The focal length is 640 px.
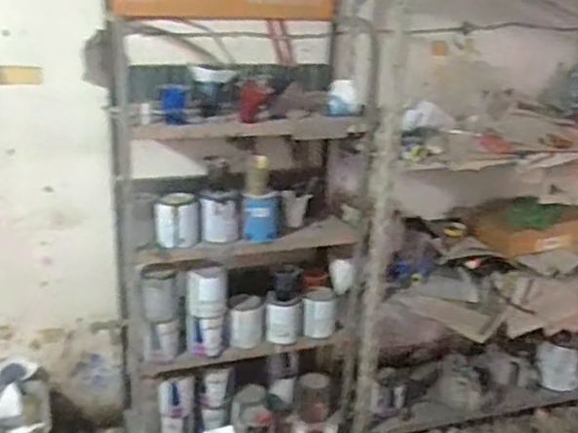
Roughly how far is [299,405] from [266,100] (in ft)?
3.505

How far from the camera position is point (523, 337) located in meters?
2.328

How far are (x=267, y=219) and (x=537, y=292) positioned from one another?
1.057m

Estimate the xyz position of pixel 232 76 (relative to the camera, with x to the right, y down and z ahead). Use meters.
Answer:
(-0.163, -0.406, 1.837)

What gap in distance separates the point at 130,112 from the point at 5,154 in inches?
18.52

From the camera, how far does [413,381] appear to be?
228.4 cm

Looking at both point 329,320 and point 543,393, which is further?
point 543,393

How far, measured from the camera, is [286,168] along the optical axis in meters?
2.058

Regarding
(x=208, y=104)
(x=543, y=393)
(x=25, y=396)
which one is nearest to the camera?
(x=208, y=104)

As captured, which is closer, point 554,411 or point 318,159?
point 318,159

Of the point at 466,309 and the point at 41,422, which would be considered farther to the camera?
the point at 466,309

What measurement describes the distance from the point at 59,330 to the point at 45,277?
0.660 ft

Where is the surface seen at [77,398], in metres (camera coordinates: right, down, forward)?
(-0.723, 0.622, 2.146)

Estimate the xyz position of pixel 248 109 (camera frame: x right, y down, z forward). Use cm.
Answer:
(-11.4, -29.9, 177.1)

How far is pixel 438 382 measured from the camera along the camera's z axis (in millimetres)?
2285

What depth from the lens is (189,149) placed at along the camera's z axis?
1.809 m

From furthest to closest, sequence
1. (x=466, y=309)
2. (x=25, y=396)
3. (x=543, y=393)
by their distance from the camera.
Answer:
(x=543, y=393)
(x=466, y=309)
(x=25, y=396)

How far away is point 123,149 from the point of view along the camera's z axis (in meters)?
1.713

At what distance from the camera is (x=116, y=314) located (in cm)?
212.7

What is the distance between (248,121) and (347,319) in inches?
29.43

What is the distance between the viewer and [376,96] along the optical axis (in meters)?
1.938

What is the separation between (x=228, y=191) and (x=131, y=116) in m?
0.344

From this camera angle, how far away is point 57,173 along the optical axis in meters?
1.936
